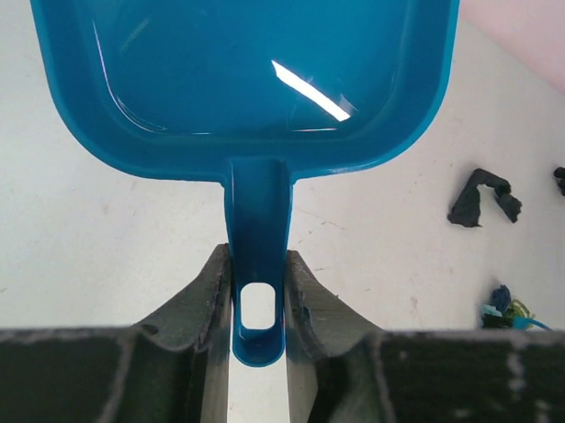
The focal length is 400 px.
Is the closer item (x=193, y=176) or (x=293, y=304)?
(x=293, y=304)

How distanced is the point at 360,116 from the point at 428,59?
0.089 ft

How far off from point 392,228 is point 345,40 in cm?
33.4

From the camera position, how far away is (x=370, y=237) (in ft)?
1.402

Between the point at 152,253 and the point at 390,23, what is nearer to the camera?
the point at 390,23

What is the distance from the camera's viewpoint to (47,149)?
1.002 feet

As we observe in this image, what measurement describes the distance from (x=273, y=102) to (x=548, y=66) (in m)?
0.672

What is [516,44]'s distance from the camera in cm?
60.5

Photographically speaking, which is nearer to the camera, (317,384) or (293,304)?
(317,384)

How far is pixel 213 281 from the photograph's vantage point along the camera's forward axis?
0.106m

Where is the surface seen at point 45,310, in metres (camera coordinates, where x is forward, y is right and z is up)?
(0.282, -0.175, -0.073)

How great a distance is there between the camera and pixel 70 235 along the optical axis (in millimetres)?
300

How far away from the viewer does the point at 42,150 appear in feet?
0.996

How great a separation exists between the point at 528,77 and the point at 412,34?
2.060 feet

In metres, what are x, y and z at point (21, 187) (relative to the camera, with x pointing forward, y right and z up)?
(0.292, -0.199, 0.018)

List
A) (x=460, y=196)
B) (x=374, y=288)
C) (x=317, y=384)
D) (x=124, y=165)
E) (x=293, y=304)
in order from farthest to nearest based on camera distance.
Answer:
(x=460, y=196) > (x=374, y=288) > (x=124, y=165) > (x=293, y=304) > (x=317, y=384)

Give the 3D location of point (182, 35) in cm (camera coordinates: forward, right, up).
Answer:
(12.9, -3.3, 5.8)

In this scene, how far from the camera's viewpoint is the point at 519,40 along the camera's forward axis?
600 mm

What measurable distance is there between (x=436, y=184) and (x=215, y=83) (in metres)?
0.414

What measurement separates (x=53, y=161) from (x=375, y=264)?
31.8 centimetres

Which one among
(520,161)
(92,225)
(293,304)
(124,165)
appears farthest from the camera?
(520,161)

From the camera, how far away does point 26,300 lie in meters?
0.278

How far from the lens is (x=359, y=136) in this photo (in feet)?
0.437
